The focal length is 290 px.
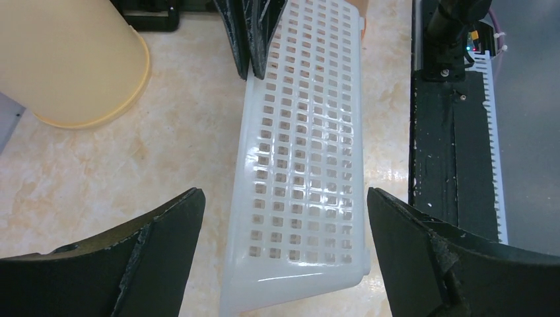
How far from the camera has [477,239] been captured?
3.22 inches

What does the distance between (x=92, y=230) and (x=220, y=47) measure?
392 mm

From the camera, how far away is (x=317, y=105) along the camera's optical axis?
0.751 ft

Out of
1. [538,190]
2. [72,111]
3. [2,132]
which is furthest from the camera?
[2,132]

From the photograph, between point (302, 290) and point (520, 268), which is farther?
point (302, 290)

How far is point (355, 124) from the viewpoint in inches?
9.29

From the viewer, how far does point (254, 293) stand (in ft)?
0.576

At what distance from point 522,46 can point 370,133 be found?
0.327 metres

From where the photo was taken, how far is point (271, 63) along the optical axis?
223mm

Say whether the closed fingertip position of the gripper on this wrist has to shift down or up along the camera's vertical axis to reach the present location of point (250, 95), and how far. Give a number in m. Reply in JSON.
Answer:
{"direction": "up", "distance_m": 0.066}

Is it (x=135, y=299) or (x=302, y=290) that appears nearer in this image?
(x=135, y=299)

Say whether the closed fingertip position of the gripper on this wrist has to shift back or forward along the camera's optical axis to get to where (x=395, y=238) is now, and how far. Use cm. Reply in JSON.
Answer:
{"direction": "back", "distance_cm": 3.9}

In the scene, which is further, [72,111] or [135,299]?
[72,111]

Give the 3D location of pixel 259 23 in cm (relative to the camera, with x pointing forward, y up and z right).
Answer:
(19.7, 9.4, -1.7)

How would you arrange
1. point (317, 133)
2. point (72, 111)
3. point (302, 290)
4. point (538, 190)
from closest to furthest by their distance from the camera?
point (302, 290) → point (317, 133) → point (538, 190) → point (72, 111)

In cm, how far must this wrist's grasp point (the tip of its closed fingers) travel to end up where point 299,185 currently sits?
5.7

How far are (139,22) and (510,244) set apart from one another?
746mm

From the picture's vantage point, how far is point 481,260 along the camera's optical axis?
0.205 ft

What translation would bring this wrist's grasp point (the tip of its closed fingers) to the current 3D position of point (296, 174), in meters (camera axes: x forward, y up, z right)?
(0.058, 0.008, 0.008)

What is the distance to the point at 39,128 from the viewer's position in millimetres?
519

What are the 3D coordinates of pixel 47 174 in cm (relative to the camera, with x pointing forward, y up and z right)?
(48.5, -2.8, -40.9)

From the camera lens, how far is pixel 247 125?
20.6 centimetres

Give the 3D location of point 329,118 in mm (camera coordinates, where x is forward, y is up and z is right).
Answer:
(229, 32, 36)

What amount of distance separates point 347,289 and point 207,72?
43.9cm

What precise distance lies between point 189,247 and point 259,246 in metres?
0.066

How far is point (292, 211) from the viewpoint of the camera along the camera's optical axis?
202 mm

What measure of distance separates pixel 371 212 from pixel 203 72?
479 millimetres
